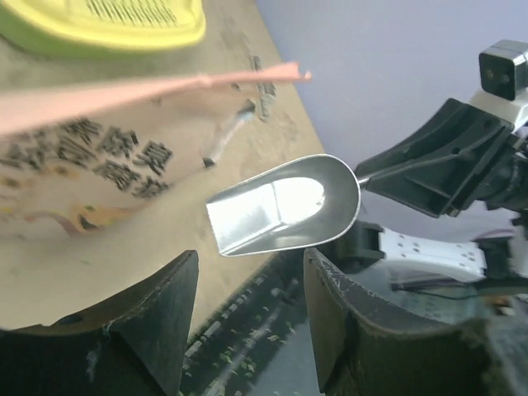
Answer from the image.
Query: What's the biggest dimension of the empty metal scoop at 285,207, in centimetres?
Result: Looks like 13.4cm.
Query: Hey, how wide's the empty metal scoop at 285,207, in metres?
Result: I'd estimate 0.073m.
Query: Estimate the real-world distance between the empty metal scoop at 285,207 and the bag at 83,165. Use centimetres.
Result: roughly 16.3cm
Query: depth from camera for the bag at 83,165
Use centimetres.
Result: Roughly 21.8cm.
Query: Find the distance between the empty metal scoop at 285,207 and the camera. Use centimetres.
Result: It's roughly 29.4cm from the lens.
